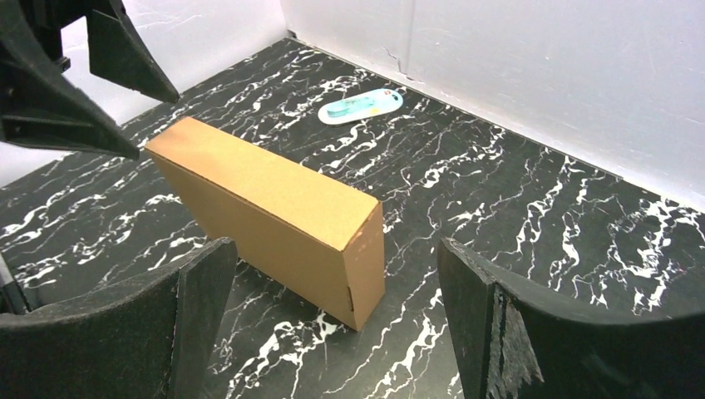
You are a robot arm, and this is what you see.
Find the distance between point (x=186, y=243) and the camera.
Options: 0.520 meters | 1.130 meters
0.520 meters
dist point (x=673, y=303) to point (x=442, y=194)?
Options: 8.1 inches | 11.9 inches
11.9 inches
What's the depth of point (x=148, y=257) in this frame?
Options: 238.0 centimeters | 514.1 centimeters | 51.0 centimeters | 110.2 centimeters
51.0 centimeters
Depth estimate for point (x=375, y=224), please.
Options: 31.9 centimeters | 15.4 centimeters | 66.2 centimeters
31.9 centimeters
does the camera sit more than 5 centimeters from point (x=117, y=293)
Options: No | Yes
Yes
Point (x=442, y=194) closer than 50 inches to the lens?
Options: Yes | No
Yes
